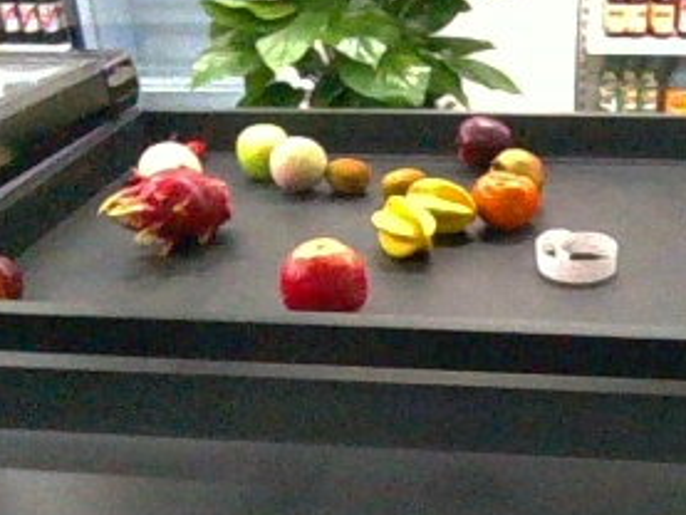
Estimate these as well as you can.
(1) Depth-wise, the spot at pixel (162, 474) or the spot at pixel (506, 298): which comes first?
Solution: the spot at pixel (162, 474)
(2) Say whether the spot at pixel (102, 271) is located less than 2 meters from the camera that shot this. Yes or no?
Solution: yes
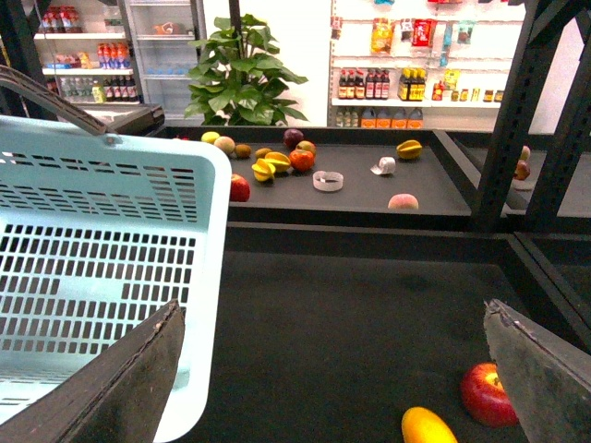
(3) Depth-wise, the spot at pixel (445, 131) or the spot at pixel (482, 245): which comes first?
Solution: the spot at pixel (482, 245)
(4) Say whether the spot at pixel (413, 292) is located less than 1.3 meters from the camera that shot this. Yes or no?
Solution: yes
